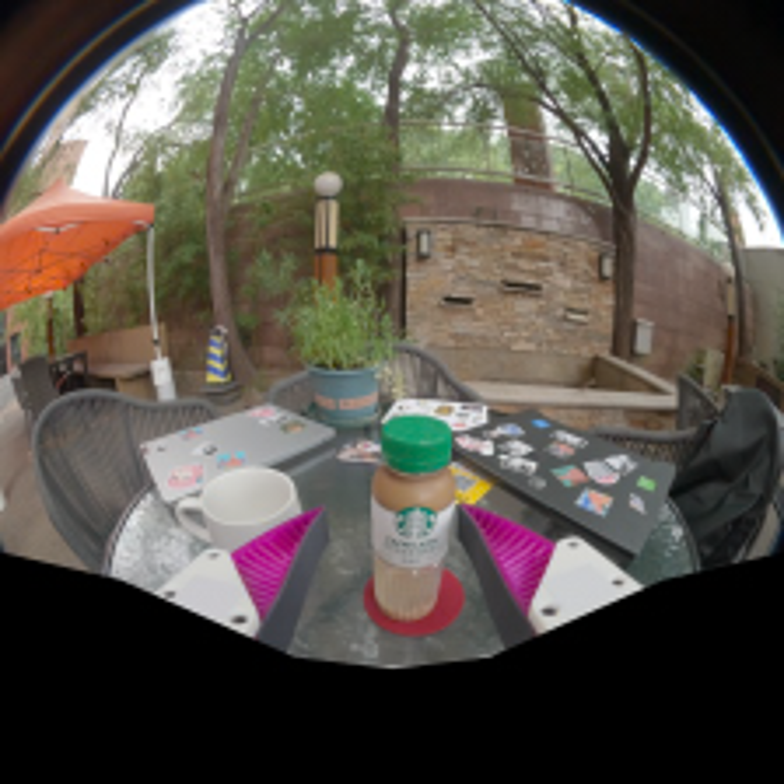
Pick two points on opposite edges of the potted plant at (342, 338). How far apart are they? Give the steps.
True size ≈ 27.3 cm
Opposite edges: (322, 283), (372, 418)
Size in pixels = √((372 − 322)² + (418 − 283)²) = 144 px
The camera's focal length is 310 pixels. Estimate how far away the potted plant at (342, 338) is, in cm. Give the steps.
Distance = focal length × true size / size in pixels = 310 × 27.3 / 144 = 58.8 cm
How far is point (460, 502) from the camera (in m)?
0.361
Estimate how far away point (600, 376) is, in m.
2.969
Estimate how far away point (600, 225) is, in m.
2.715
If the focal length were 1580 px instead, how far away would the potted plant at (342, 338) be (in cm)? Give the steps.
Distance = focal length × true size / size in pixels = 1580 × 27.3 / 144 = 299.5 cm
